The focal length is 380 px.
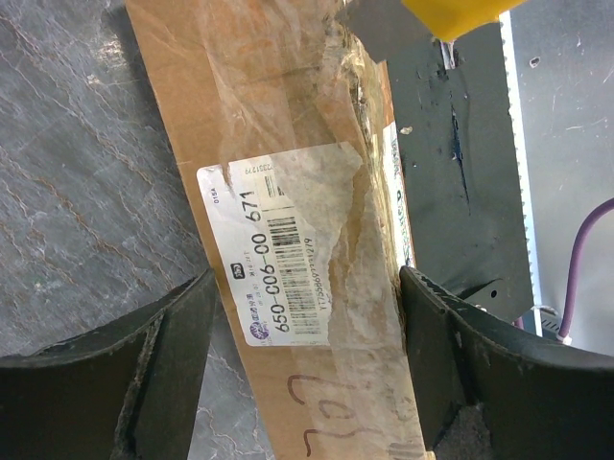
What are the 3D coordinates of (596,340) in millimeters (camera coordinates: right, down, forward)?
(291, 112, 381)

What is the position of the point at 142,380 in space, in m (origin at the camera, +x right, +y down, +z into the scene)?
(-0.039, 0.034, 0.085)

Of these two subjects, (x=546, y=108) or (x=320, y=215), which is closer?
(x=320, y=215)

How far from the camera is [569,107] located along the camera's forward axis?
0.295 meters

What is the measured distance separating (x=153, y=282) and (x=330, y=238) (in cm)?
10.9

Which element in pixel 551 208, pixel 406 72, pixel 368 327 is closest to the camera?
pixel 368 327

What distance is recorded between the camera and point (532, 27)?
0.263 m

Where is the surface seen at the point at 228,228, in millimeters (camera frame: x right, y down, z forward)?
(-31, -1, 138)

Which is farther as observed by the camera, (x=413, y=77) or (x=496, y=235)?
(x=496, y=235)

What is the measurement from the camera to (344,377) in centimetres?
14.6

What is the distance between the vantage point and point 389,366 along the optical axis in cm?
13.8

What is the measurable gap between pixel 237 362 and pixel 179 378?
0.382 feet

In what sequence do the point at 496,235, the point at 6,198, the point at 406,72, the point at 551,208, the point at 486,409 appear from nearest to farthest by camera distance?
1. the point at 486,409
2. the point at 6,198
3. the point at 406,72
4. the point at 496,235
5. the point at 551,208

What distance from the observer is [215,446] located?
0.222 meters

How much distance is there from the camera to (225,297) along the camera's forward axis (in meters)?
0.149

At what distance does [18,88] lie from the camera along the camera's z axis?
0.503 ft

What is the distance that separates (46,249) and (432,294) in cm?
16.6

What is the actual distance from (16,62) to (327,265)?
0.150 m

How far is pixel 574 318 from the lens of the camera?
0.355 m

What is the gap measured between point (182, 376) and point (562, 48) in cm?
33.5

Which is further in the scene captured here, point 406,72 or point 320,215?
point 406,72

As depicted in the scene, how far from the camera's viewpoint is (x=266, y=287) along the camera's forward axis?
0.142 metres

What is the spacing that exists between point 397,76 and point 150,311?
0.641ft
